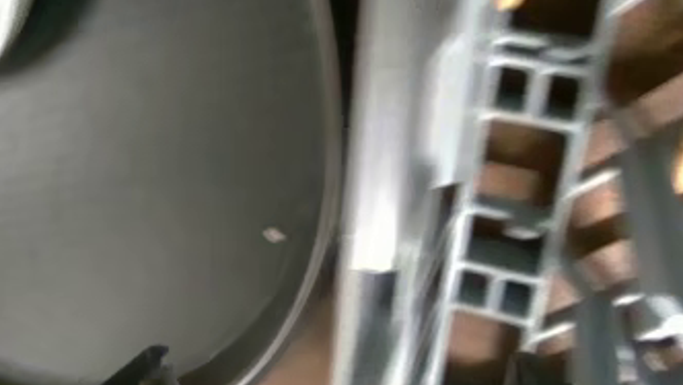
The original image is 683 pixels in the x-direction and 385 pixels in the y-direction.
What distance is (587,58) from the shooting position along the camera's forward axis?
0.178 metres

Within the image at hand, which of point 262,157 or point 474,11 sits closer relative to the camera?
point 474,11

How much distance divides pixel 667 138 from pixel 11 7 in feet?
0.683

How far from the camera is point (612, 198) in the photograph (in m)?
0.202

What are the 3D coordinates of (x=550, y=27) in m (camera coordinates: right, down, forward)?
(0.059, -0.047, 0.186)

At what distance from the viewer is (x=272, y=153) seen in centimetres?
23.7

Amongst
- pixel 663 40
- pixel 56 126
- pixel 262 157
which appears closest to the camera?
pixel 663 40

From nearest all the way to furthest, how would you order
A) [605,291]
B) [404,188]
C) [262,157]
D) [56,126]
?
[404,188] → [605,291] → [262,157] → [56,126]

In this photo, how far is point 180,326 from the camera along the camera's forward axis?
0.289 meters

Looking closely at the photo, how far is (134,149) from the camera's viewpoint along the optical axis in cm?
25.6

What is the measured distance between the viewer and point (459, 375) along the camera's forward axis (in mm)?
255

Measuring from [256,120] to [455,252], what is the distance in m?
0.082

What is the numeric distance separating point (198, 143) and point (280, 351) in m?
0.083

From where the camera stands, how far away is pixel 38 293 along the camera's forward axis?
1.016ft

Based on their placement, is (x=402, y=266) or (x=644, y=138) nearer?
(x=402, y=266)

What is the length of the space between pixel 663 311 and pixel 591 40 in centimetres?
9.1

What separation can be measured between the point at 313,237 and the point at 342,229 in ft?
0.059

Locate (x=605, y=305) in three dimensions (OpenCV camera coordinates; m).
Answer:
(0.080, 0.034, 0.207)

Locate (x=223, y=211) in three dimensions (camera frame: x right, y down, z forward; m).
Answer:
(-0.045, 0.007, 0.255)

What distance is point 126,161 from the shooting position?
260 mm

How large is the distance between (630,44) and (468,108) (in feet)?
0.197

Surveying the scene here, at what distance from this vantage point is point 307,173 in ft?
0.774

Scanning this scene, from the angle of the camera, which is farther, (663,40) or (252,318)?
(252,318)
